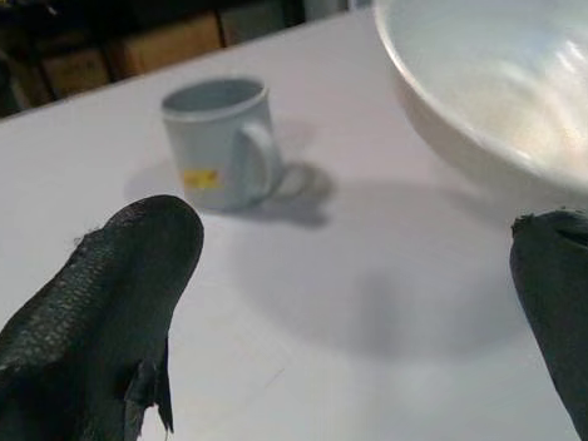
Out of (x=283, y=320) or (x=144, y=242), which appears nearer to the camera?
(x=144, y=242)

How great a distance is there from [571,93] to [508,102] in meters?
0.030

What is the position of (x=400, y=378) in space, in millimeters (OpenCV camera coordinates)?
(50, 74, 242)

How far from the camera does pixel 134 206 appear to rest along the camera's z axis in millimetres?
90

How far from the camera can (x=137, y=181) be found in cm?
43.8

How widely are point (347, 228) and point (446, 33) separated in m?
0.145

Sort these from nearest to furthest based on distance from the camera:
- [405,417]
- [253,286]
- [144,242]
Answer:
[144,242] → [405,417] → [253,286]

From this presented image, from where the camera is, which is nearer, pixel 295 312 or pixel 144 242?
pixel 144 242

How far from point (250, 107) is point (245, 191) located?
0.066 meters

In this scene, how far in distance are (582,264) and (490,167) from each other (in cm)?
9.2

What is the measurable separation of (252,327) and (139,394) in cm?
20.9

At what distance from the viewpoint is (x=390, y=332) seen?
0.265 meters

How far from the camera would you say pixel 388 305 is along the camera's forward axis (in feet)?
0.920

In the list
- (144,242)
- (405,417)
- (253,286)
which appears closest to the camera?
(144,242)

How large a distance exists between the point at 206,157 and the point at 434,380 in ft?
0.667

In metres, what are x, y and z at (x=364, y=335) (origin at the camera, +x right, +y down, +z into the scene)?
(0.036, 0.059, 0.266)

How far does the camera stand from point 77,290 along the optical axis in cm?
6.6

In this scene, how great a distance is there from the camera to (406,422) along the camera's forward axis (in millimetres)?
224

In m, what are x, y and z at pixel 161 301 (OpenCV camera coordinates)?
(-0.021, 0.013, 0.083)

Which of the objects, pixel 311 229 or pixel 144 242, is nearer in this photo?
pixel 144 242

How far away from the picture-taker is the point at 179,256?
9.1 cm

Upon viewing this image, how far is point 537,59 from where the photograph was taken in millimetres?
242

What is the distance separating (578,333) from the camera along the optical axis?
7.9cm
